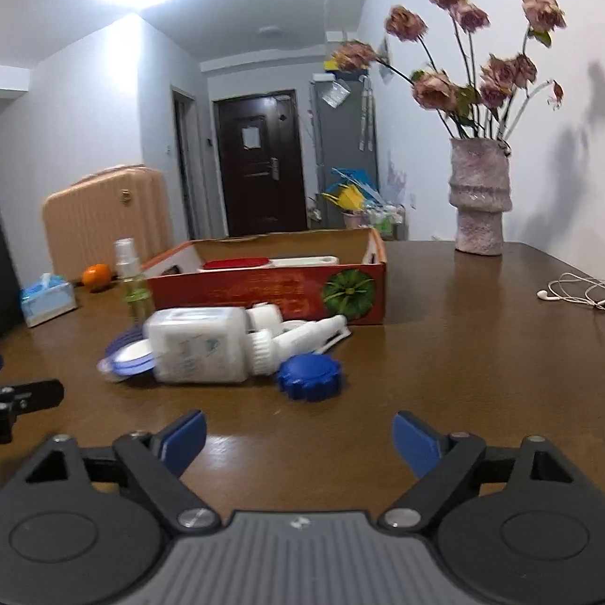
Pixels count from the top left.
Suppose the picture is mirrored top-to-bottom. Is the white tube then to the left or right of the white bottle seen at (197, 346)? right
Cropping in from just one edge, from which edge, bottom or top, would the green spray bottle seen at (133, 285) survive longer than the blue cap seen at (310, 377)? bottom
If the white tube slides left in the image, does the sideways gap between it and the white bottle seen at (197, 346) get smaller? yes
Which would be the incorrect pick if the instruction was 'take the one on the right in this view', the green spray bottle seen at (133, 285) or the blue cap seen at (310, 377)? the green spray bottle
